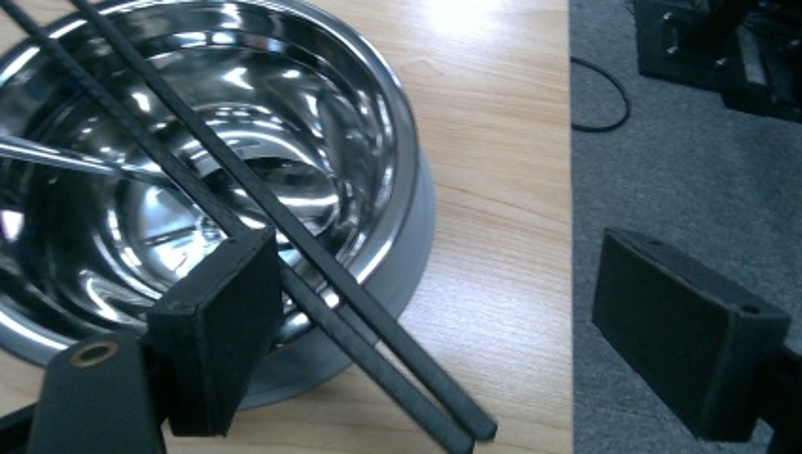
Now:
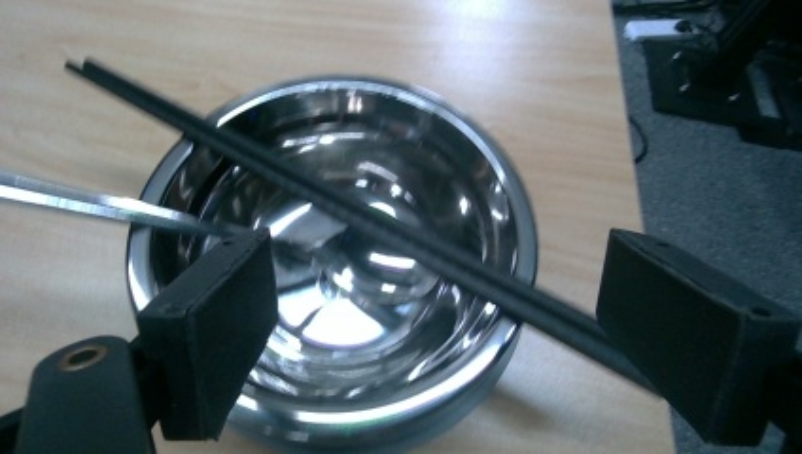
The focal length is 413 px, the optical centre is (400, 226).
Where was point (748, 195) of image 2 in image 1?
[726, 163]
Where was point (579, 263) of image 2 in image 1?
[496, 209]
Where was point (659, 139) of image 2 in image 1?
[642, 103]
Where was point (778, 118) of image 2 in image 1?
[764, 84]
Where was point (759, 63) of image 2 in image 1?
[750, 26]
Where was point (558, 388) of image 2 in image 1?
[457, 339]
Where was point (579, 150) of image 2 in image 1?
[512, 89]
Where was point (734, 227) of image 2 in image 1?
[710, 195]
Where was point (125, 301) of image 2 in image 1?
out of view
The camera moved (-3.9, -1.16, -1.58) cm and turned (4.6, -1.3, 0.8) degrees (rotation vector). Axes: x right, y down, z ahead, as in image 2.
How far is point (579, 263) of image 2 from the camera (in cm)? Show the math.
In image 1: (496, 209)
Lens distortion: small
With the camera's turn undone = (496, 209) rotated by (-4.6, 1.3, -0.8) degrees = (506, 241)
Disparity in x = 506 - 579 = -73 px
Pixels from centre = 506 - 400 = 106 px
Depth = (focal length * move right - pixels from centre * move ahead) / disparity = (413 * (-3.9) - 106 * (-1.58)) / (-73) = (-1610.7 - (-167.48)) / (-73) = -1443.22 / (-73) = 19.8 cm
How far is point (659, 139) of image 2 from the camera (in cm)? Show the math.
In image 1: (642, 103)
Lens distortion: small
With the camera's turn undone = (642, 103) rotated by (-4.6, 1.3, -0.8) degrees = (648, 134)
Disparity in x = 648 - 659 = -11 px
Pixels from centre = 648 - 400 = 248 px
Depth = (focal length * move right - pixels from centre * move ahead) / disparity = (413 * (-3.9) - 248 * (-1.58)) / (-11) = (-1610.7 - (-391.84)) / (-11) = -1218.86 / (-11) = 110.8 cm
